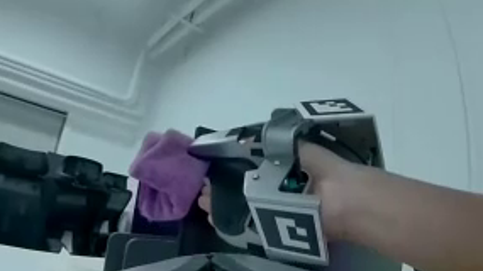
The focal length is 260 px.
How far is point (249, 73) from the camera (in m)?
2.091
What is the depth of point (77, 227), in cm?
175.0
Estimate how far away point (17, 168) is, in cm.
128.6
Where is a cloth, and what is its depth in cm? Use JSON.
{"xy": [168, 176], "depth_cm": 27.0}
